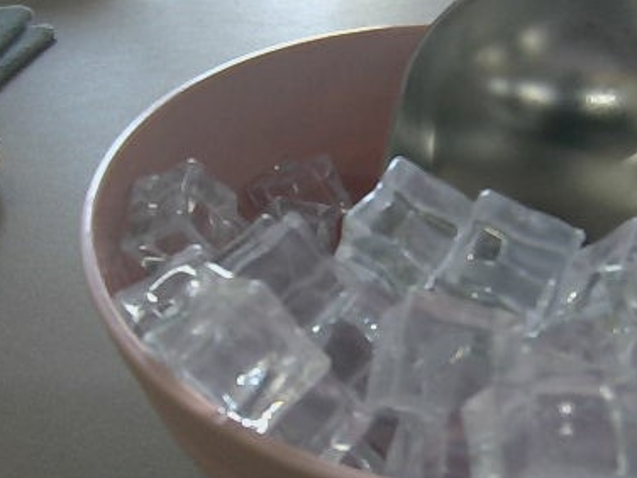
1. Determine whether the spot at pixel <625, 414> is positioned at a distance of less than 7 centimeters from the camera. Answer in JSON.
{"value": false}
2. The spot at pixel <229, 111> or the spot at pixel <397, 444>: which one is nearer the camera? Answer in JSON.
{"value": "spot at pixel <397, 444>"}
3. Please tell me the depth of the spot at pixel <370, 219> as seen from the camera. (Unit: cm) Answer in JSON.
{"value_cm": 19.2}
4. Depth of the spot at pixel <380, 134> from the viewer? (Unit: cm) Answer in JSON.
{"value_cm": 27.3}
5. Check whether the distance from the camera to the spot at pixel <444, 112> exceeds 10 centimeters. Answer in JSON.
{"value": true}
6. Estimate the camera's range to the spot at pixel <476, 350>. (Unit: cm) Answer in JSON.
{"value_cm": 14.6}
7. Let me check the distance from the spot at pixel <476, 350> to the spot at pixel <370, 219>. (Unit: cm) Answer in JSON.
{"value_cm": 5.5}
